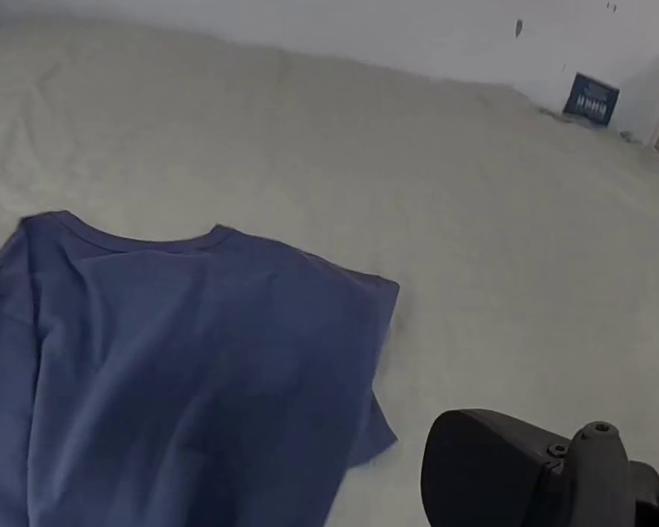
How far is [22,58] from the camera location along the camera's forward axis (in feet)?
1.997

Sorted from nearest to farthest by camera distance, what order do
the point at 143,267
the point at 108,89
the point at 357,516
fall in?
the point at 357,516 < the point at 143,267 < the point at 108,89

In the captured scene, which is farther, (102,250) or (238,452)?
(102,250)

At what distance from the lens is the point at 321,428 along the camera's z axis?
11.32 inches

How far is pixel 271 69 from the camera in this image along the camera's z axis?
30.05 inches

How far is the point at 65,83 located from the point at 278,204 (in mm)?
454

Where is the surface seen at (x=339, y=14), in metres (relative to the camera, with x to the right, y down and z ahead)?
(0.060, -0.600, 0.934)

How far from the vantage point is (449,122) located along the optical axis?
747 millimetres

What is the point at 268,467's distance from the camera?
10.17 inches

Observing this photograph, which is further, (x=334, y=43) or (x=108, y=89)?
(x=334, y=43)

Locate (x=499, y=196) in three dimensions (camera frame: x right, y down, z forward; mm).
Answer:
(249, -86, 591)

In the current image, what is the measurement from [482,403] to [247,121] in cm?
46.9

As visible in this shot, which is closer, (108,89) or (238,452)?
(238,452)

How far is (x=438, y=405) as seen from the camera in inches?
13.25

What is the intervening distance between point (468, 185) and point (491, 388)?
319 mm

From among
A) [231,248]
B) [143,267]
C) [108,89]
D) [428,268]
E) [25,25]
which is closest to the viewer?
[143,267]

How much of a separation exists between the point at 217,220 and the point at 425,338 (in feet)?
0.759

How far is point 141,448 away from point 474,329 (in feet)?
1.003

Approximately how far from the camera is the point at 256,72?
2.416 feet

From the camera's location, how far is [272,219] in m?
0.436

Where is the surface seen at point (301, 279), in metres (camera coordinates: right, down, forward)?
(-0.023, 0.014, 0.370)

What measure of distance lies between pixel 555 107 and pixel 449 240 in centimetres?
88.4

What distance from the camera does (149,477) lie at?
0.227 metres
